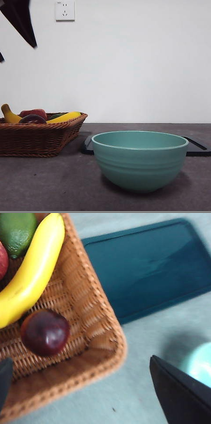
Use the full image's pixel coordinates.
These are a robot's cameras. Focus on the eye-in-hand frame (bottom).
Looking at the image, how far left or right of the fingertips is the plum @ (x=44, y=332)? For the plum @ (x=44, y=332): 4.4 centimetres to the left.
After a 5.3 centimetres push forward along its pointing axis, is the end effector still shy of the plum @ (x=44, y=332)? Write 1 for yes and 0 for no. 1
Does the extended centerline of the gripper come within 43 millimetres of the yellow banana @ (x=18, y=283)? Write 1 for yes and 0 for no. 0
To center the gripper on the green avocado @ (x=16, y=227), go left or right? Left, no doubt.
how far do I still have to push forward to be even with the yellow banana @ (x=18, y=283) Around 17.0 centimetres forward.
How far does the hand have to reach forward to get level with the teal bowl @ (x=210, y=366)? The teal bowl @ (x=210, y=366): 19.9 centimetres.
